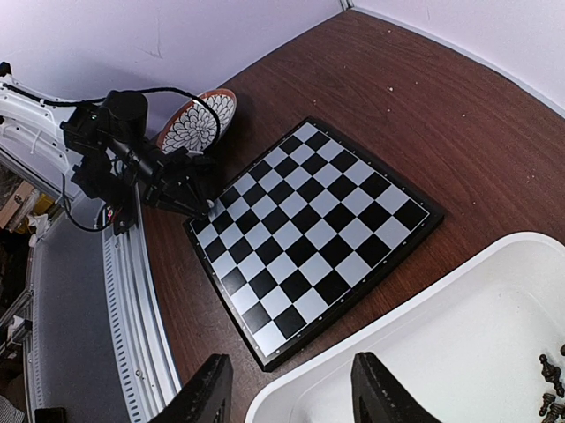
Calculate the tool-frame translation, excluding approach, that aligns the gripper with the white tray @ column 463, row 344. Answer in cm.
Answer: 18.3 right, 14.5 down
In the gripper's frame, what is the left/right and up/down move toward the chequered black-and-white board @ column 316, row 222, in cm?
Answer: 3.5 right, 8.2 down
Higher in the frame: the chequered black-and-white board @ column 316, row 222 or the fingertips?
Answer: the chequered black-and-white board @ column 316, row 222
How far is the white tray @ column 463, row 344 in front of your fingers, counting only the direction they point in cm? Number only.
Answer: 11.5
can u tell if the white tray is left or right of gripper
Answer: right
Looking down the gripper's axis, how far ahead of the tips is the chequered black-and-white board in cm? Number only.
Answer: 28.1
